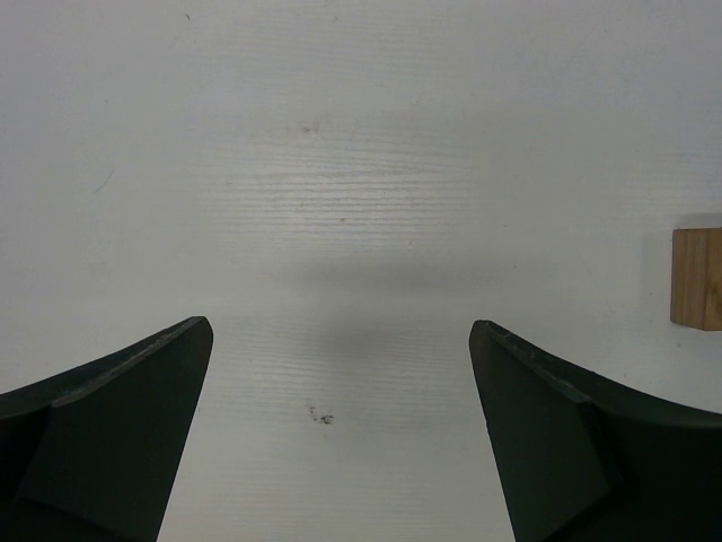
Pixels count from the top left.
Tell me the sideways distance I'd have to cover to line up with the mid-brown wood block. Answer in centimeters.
20.2 to the right
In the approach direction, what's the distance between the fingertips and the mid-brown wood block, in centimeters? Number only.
9.4
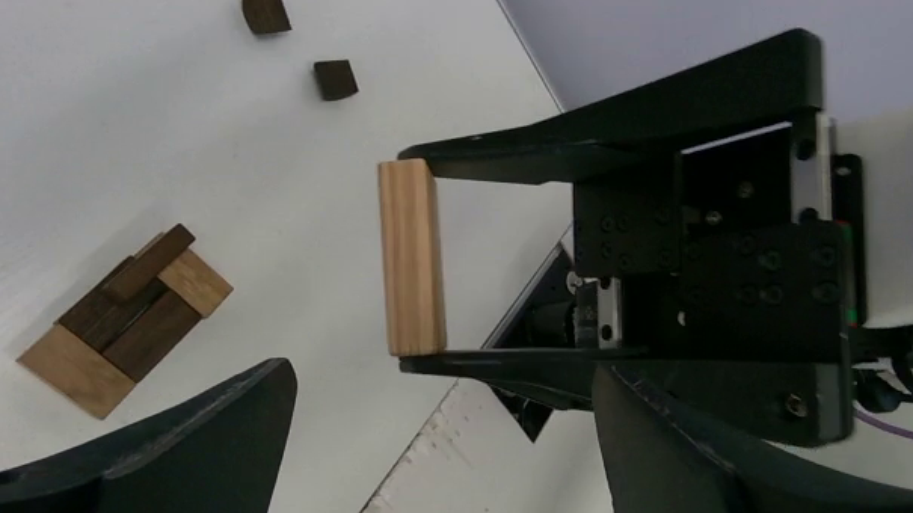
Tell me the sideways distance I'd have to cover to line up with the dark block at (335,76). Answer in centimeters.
10.9 to the left
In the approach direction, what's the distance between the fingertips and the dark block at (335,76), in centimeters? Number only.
39.7
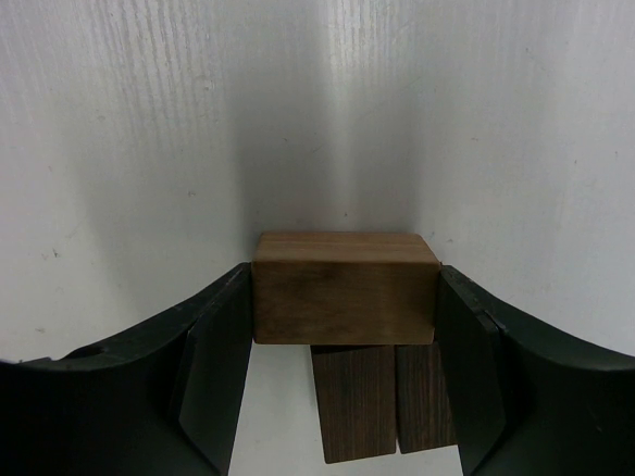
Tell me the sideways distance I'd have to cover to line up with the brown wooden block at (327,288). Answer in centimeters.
0.5 to the left
